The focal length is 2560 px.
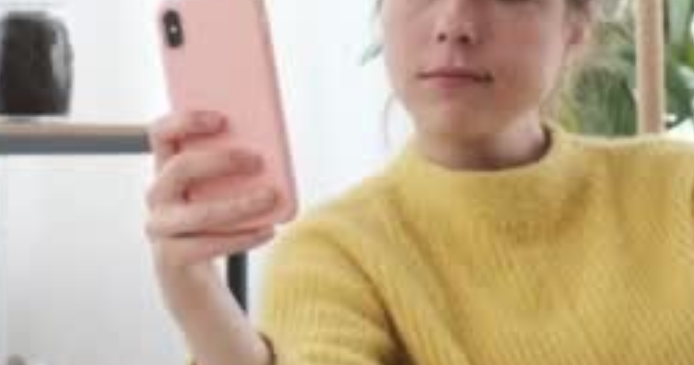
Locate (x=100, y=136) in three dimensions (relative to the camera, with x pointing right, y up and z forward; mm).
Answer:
(-236, 44, 2486)

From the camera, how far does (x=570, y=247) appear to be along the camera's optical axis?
66.4 inches

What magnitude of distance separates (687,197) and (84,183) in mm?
2003

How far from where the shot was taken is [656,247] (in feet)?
5.52

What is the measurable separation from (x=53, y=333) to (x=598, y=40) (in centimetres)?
181

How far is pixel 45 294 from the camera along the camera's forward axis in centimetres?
362

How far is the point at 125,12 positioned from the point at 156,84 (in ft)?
0.36

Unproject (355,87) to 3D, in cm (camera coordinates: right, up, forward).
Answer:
(1, 14, 366)

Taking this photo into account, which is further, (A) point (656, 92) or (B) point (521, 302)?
(A) point (656, 92)

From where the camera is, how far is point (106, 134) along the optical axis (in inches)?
98.0

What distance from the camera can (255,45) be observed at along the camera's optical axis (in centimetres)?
131

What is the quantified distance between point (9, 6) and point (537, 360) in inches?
38.8

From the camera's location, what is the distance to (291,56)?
3660mm

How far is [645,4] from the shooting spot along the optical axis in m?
2.48

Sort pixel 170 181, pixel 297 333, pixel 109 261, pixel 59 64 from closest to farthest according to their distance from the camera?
pixel 170 181 → pixel 297 333 → pixel 59 64 → pixel 109 261

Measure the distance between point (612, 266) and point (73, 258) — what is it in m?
2.04

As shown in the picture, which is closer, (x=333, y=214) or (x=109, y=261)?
(x=333, y=214)

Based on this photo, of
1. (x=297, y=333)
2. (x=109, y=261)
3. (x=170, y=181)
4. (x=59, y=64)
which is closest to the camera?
(x=170, y=181)

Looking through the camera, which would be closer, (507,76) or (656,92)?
(507,76)

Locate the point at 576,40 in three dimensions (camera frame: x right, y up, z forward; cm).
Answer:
(16, 10, 175)

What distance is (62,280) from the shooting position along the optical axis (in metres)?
3.62

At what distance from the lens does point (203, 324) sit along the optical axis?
137 cm

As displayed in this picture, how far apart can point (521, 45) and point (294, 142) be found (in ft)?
6.70
